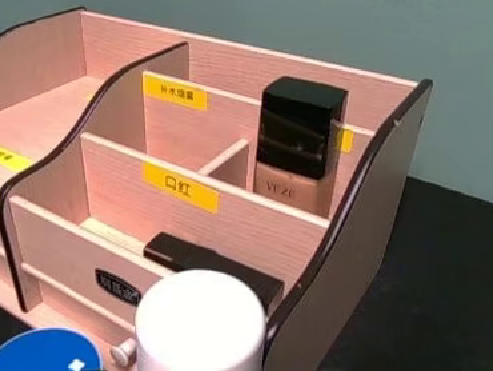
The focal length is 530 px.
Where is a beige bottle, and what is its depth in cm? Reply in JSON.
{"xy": [295, 171], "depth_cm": 27.0}
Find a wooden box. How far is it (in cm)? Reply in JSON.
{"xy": [40, 172], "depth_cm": 29.5}
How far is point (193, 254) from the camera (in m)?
0.282
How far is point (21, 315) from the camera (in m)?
0.328
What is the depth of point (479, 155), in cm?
44.5
